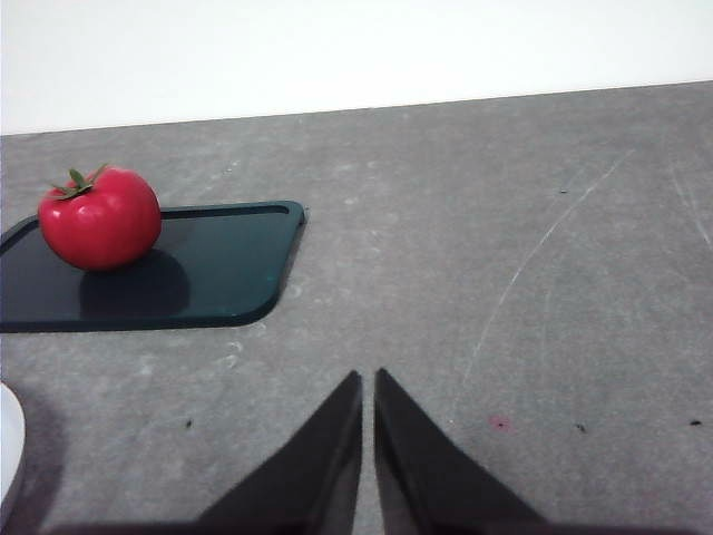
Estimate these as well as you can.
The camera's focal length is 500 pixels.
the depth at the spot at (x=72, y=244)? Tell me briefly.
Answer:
The spot at (x=72, y=244) sits about 351 millimetres away.
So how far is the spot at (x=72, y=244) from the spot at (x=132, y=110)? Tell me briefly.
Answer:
Approximately 420 millimetres.
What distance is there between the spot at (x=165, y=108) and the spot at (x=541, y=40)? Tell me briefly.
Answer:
Roughly 506 millimetres in a straight line.
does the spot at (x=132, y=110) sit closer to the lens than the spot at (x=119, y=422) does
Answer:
No
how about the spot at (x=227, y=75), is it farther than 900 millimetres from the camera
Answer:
No
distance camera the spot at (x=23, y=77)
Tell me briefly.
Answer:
Around 678 millimetres.
